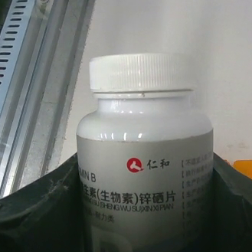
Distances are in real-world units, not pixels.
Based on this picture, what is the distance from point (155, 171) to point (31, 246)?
39 mm

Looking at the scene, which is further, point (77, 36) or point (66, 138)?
point (77, 36)

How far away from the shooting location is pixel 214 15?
14.67 inches

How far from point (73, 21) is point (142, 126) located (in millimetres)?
361

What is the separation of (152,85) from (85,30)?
0.339 metres

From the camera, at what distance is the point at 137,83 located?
92mm

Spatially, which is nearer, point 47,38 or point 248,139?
point 248,139

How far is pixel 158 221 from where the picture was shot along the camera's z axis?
0.092 meters

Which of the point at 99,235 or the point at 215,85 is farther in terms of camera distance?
the point at 215,85

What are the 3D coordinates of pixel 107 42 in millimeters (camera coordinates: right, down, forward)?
(-23, -109, 388)

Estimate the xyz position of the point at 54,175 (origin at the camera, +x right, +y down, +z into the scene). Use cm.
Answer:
(-2.5, 1.7, 10.6)

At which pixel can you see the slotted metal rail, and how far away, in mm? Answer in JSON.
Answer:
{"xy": [20, 86], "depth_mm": 394}

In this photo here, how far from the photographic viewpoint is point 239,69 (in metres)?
0.342

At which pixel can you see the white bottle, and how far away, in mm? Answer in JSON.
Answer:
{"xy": [147, 185], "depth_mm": 90}

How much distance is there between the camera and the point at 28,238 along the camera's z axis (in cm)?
6.8

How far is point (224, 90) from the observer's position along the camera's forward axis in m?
0.338

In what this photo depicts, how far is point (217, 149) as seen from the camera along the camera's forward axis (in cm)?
31.7

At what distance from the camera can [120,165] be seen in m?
0.091

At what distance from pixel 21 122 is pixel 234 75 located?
10.34 inches
